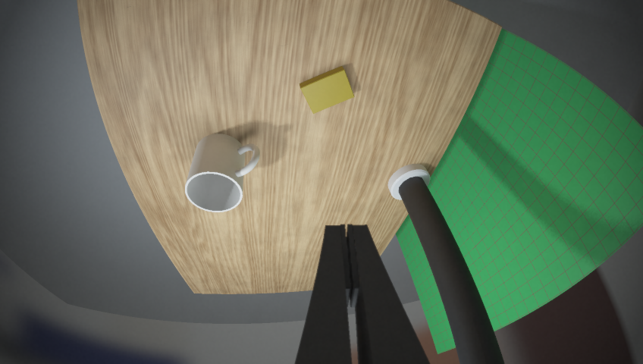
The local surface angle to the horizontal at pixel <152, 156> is 0°.
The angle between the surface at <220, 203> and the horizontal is 90°.
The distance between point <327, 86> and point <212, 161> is 18.3 cm.
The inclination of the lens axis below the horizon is 43°.
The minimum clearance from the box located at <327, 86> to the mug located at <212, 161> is 9.1 cm.
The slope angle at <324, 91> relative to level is 0°.
